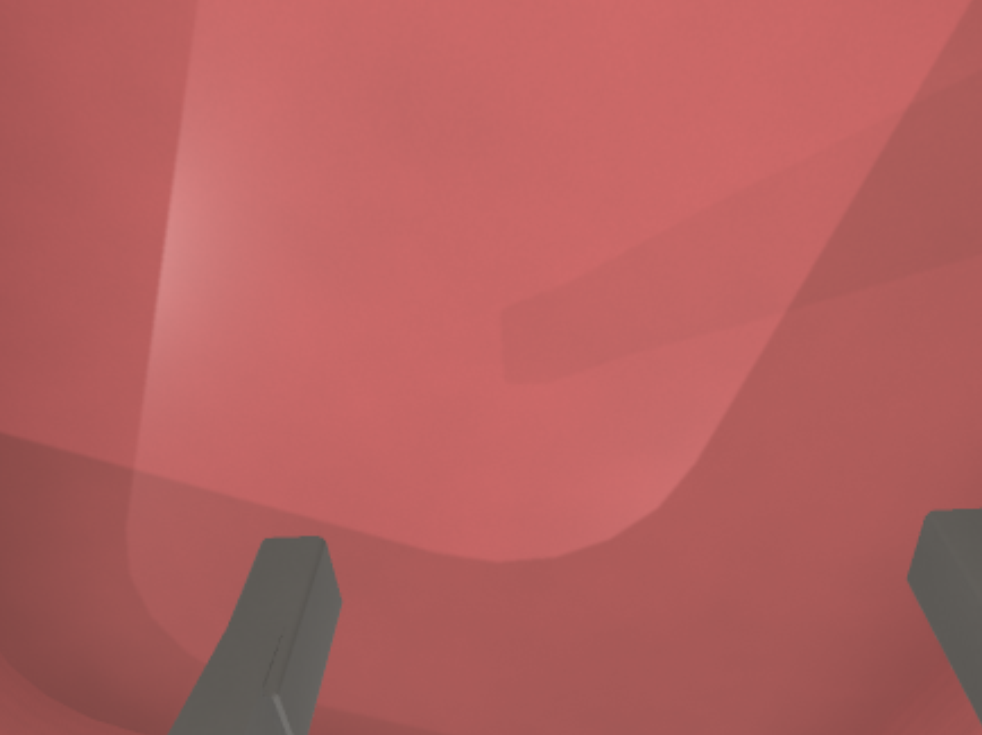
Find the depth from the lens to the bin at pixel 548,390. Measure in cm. 15.9 cm.
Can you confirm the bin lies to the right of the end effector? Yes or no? No.
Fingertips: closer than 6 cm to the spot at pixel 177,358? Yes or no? No.
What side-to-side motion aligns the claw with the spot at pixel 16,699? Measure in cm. Left 14.4 cm.
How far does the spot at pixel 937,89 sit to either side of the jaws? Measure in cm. Right 5.2 cm.
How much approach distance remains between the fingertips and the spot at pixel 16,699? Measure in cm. 3.7 cm.
